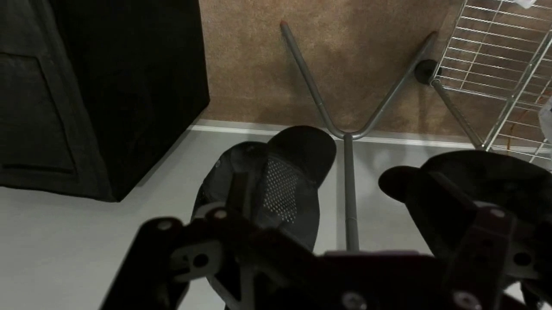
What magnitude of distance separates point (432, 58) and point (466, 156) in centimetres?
91.5

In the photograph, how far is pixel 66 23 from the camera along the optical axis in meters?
0.657

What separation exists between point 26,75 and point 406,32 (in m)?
1.191

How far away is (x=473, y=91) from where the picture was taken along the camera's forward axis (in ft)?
3.748

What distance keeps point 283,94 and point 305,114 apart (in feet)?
0.447

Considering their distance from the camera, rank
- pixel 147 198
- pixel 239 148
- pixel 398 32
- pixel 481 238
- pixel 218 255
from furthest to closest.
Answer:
pixel 398 32
pixel 147 198
pixel 239 148
pixel 218 255
pixel 481 238

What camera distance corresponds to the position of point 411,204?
1.306 ft

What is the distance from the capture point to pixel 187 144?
1.370 m

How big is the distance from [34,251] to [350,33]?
1248mm

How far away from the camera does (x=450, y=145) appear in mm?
1321

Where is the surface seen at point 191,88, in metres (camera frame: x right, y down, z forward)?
(-0.344, -0.270, 1.260)

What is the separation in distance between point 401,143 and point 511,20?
0.556 metres

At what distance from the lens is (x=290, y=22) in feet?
4.041

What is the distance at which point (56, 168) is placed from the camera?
34.18 inches

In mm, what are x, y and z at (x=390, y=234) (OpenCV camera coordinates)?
(325, 228, 912)

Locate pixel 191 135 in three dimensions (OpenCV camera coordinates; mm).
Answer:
(-395, -92, 1438)

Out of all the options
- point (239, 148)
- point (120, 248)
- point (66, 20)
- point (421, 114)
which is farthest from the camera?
point (421, 114)

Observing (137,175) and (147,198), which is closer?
(137,175)

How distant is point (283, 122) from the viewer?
57.60 inches

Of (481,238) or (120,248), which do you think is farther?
(120,248)

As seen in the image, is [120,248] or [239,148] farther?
[120,248]

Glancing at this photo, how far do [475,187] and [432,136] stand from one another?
1082 mm

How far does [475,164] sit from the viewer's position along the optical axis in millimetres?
394
